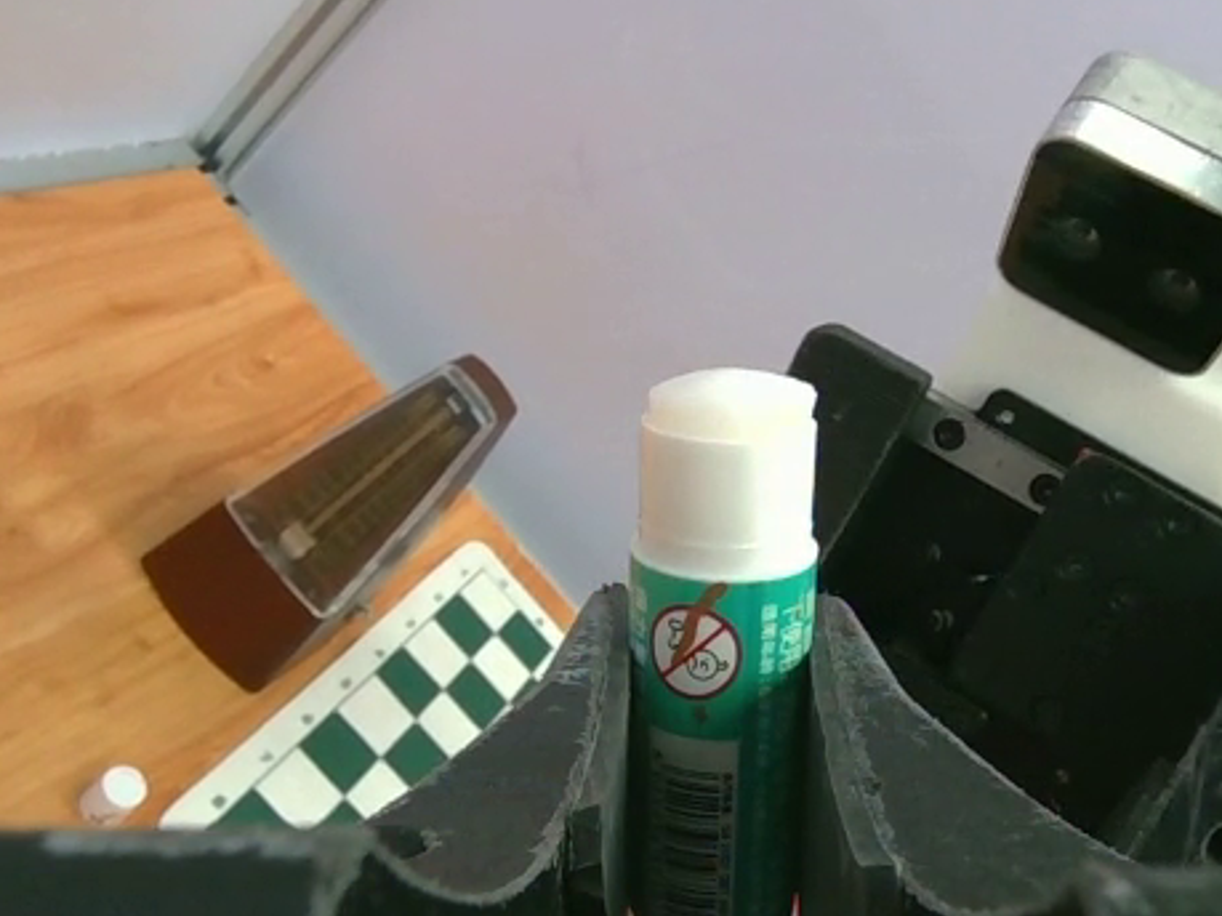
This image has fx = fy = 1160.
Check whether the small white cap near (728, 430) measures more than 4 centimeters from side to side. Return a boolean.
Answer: false
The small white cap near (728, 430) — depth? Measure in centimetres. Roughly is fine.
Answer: 11 centimeters
